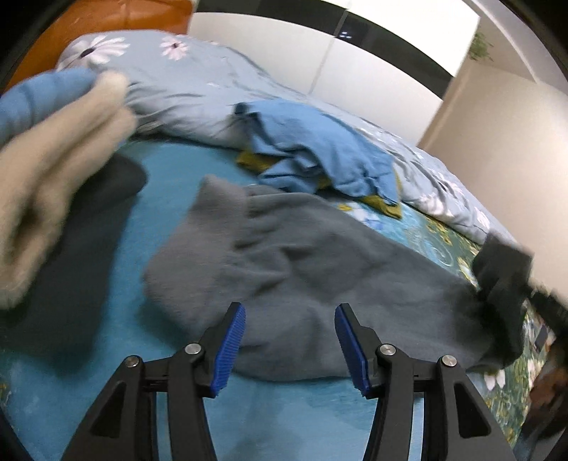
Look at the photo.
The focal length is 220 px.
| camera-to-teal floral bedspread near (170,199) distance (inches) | 9.7 |
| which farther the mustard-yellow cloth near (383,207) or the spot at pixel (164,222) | mustard-yellow cloth near (383,207) |
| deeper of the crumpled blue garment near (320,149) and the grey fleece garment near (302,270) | crumpled blue garment |
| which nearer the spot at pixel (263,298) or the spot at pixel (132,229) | spot at pixel (263,298) |
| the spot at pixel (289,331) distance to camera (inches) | 6.0 |
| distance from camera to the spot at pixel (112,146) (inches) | 4.8 |
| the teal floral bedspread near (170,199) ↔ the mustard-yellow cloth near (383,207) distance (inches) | 14.1 |
